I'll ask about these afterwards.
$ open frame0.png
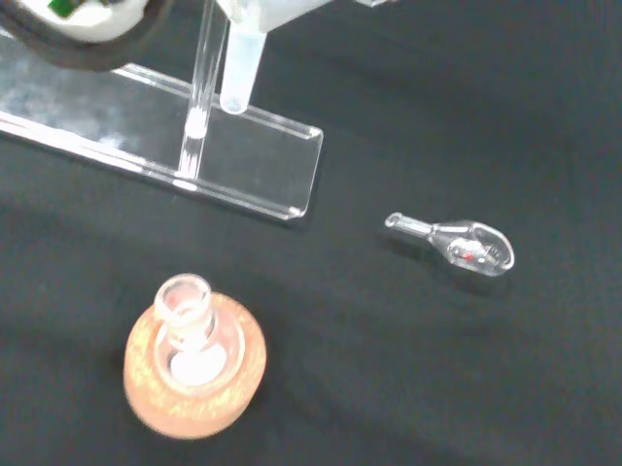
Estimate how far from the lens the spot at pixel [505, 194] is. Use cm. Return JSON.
{"answer_cm": 54}

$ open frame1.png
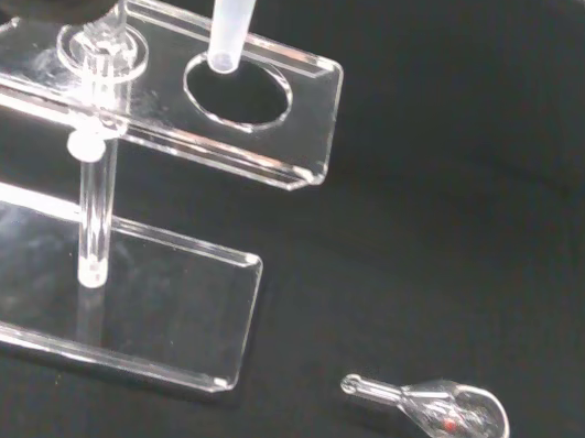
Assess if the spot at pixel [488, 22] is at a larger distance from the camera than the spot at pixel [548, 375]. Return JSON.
{"answer": true}

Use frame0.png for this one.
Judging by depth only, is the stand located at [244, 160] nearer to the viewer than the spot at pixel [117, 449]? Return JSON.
{"answer": false}

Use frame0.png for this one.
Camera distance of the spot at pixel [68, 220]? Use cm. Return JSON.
{"answer_cm": 40}

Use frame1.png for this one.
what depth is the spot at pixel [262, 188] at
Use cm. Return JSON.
{"answer_cm": 50}

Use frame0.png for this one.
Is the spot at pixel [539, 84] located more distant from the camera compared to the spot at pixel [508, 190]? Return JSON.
{"answer": true}

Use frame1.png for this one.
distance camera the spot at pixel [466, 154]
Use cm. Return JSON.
{"answer_cm": 58}

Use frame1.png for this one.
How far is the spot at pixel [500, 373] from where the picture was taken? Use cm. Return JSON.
{"answer_cm": 46}

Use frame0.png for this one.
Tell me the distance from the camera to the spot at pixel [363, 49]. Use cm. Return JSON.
{"answer_cm": 60}

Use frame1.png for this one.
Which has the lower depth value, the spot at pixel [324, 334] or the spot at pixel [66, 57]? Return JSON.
{"answer": "spot at pixel [66, 57]"}

